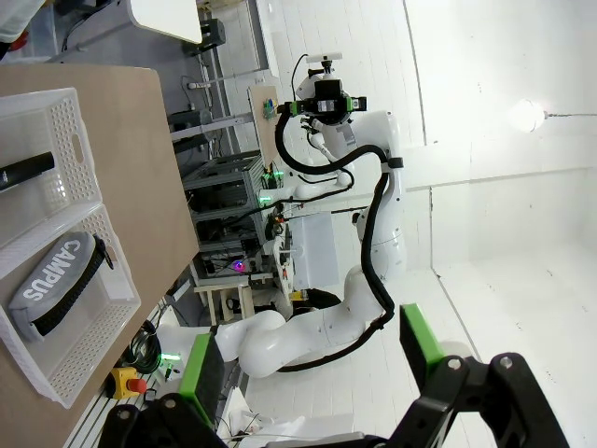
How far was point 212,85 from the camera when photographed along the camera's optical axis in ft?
11.81

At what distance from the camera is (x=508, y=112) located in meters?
3.48

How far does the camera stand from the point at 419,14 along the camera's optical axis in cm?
314.1

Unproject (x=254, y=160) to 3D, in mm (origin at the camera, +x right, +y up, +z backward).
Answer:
(-367, 551, -2647)

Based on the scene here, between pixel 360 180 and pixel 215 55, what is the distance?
2272mm

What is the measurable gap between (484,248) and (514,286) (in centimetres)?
79.5

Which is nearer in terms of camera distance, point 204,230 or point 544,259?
point 204,230

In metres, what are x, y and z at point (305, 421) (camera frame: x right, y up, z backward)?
(0.023, -0.825, -1.299)

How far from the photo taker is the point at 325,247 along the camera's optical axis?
2.53 meters

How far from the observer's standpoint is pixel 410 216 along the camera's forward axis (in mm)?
4186

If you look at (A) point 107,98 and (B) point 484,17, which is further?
(B) point 484,17

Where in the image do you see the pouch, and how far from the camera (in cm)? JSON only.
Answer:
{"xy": [57, 280], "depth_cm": 41.7}

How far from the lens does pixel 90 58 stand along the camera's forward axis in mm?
1591

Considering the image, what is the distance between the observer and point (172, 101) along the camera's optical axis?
271.9cm

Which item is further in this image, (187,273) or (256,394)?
(256,394)

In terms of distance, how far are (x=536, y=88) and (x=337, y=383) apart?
420.3 centimetres

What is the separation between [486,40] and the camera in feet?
10.35

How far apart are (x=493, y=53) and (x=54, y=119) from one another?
4327mm
